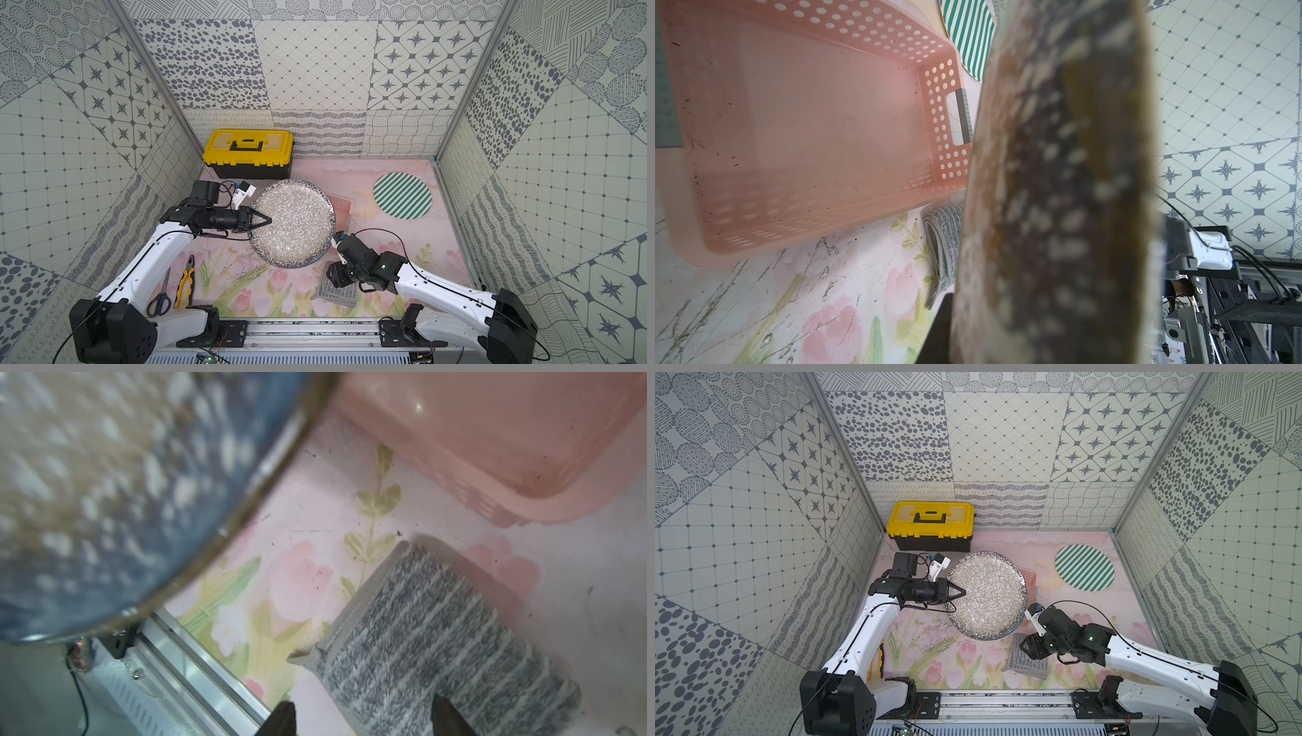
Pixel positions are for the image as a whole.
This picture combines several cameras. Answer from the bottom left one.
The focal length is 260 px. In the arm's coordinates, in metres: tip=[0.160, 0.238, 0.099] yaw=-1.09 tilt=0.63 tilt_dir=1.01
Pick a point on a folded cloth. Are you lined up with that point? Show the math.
Folded cloth: at (452, 641)
Spot straight below the gripper: (394, 671)
Gap right in the image ~ 0.032 m
Gap up in the image ~ 0.017 m
Image right, in the arm's axes = (cos(yaw), sin(yaw)) = (cos(-1.09), sin(-1.09)) = (0.462, -0.887)
Image up, in the arm's axes = (-sin(yaw), cos(yaw)) = (0.887, 0.462)
Move = gap right * image right + gap up * image up = 0.032 * (0.462, -0.887) + 0.017 * (0.887, 0.462) = (0.030, -0.021) m
Goal = tip + move = (0.160, 0.238) + (0.030, -0.021) = (0.190, 0.217) m
Length of the move = sqrt(0.030**2 + (-0.021)**2) = 0.037 m
Lined up (within 0.02 m)? 0.037 >= 0.02, so no
